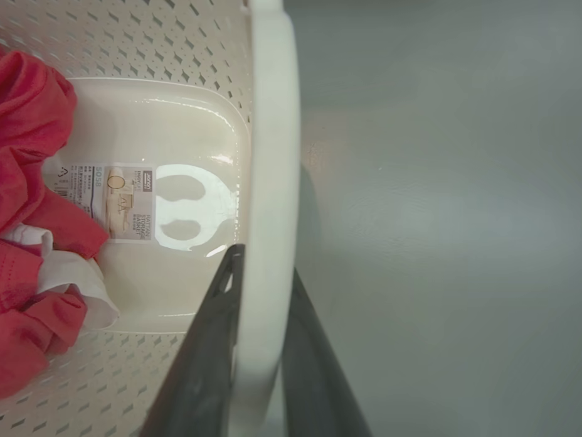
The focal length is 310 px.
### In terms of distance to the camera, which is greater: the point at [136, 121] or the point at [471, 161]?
the point at [471, 161]

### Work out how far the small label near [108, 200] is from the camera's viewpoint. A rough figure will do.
~20 cm

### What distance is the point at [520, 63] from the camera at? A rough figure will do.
~26 cm

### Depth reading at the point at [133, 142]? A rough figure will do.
~21 cm

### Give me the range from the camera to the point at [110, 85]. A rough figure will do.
~20 cm

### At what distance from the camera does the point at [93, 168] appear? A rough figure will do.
~20 cm

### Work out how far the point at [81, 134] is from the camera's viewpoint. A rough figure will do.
~20 cm

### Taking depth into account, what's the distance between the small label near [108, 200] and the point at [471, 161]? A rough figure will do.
~28 cm

